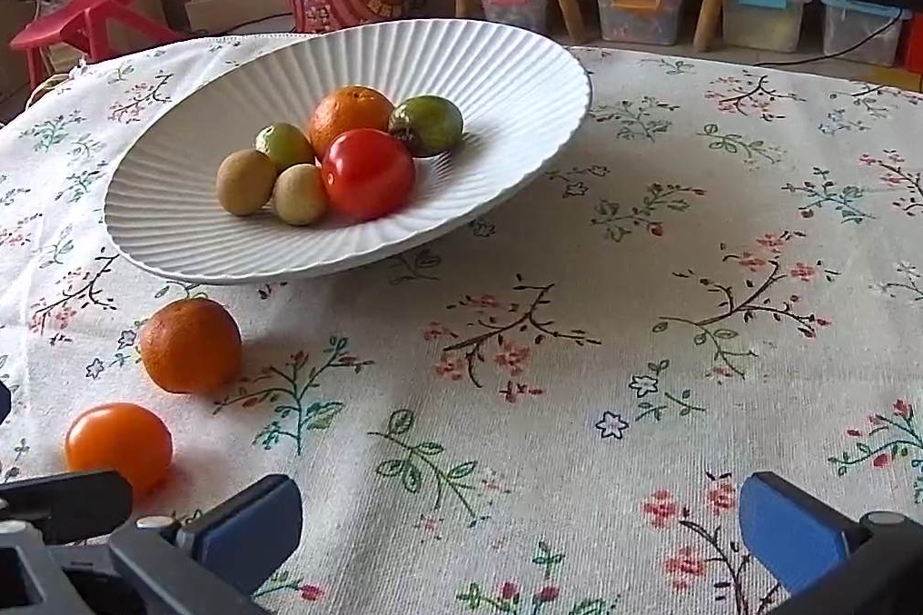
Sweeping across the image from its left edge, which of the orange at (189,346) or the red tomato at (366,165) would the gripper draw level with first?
the orange
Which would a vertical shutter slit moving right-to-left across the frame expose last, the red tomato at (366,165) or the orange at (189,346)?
the orange
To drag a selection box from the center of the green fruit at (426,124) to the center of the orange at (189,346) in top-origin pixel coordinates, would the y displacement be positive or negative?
positive
